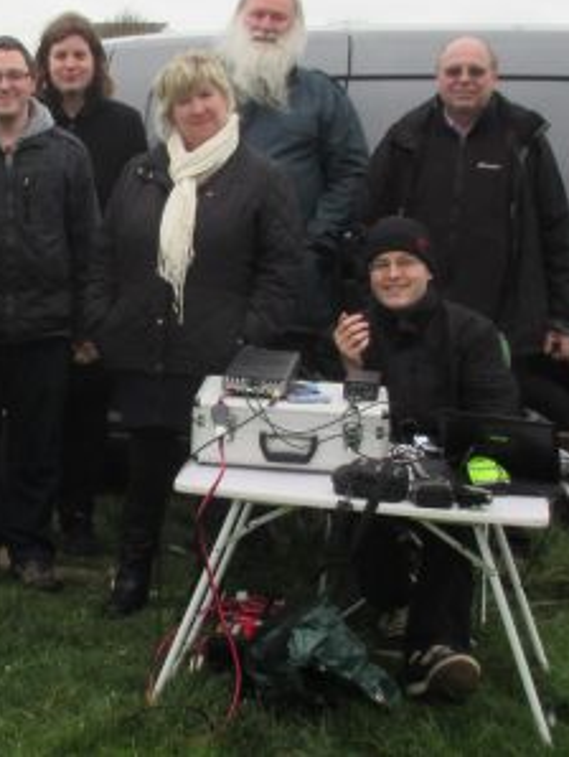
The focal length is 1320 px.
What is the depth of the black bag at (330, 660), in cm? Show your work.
Edge pixels: (246, 675), (395, 681)
Physical size ≈ 34.9 cm
Size in the image = √((395 − 246)² + (681 − 675)²) = 149 px
Distance = focal length × physical size / size in the image = 1320 × 34.9 / 149 = 309.2 cm
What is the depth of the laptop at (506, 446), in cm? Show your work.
Edge pixels: (440, 443), (560, 451)
Physical size ≈ 28.6 cm
Size in the image = √((560 − 440)² + (451 − 443)²) = 120 px
Distance = focal length × physical size / size in the image = 1320 × 28.6 / 120 = 314.6 cm
